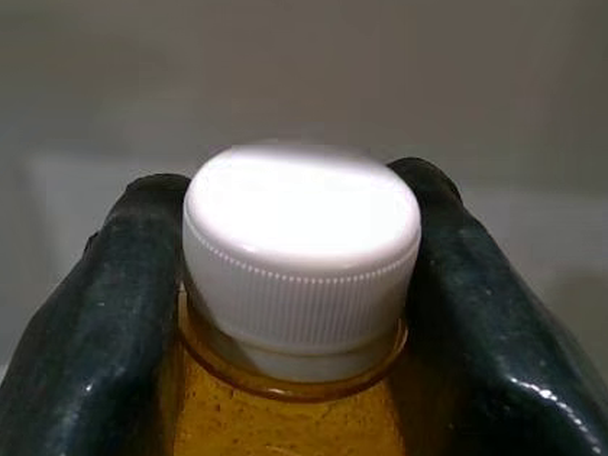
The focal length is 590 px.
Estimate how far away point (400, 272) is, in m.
0.064
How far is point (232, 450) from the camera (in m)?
0.068
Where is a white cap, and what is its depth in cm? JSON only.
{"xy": [300, 241], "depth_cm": 6.2}
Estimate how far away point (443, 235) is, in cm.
7.0
